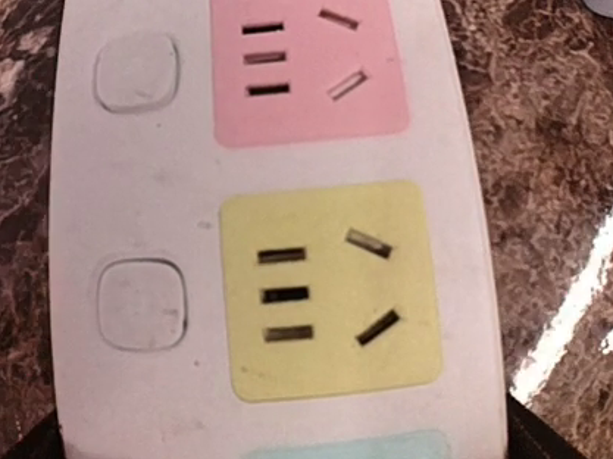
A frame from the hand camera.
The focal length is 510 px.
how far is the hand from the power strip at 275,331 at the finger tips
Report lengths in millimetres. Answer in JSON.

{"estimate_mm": 32}

